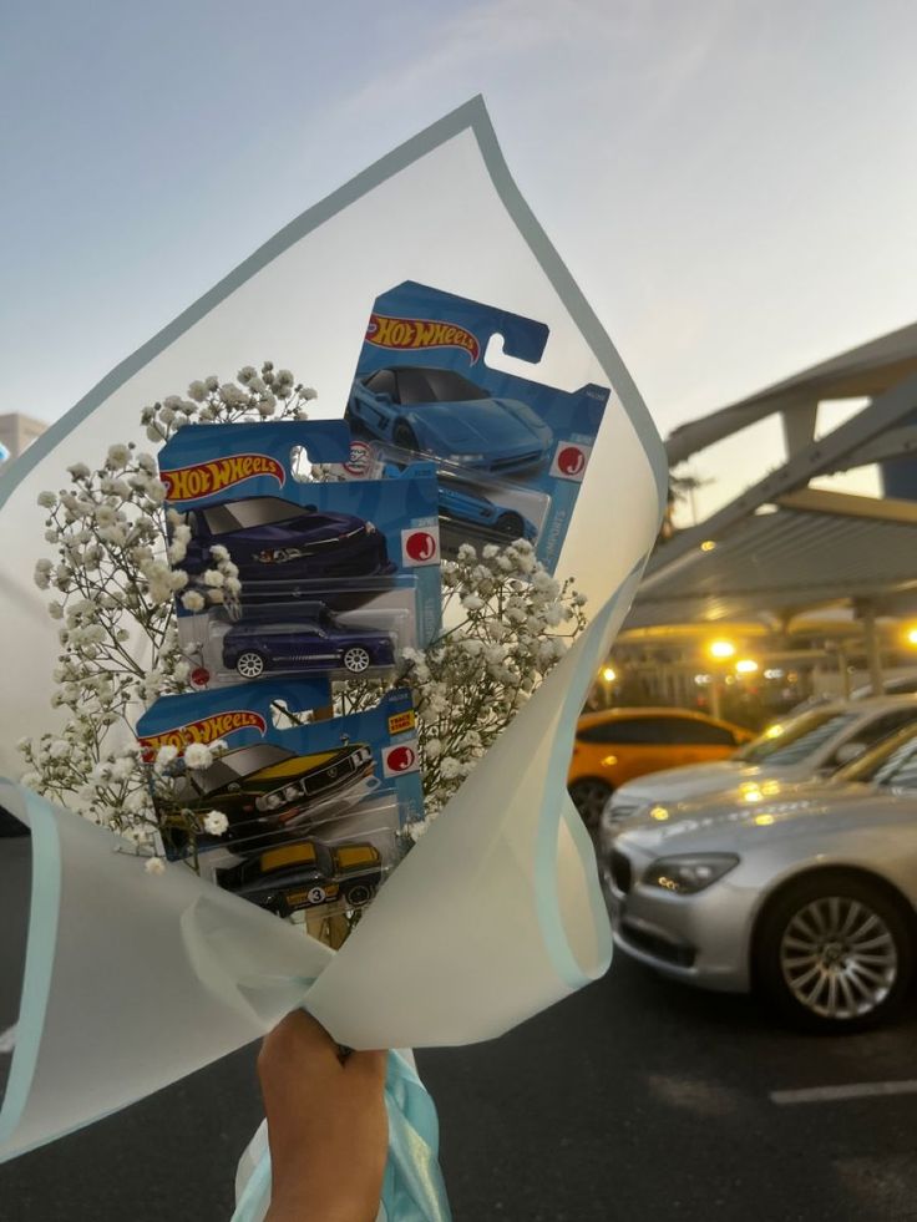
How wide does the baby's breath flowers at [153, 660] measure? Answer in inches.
7.9
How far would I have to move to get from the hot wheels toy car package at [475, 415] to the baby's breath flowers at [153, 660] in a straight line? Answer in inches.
6.6
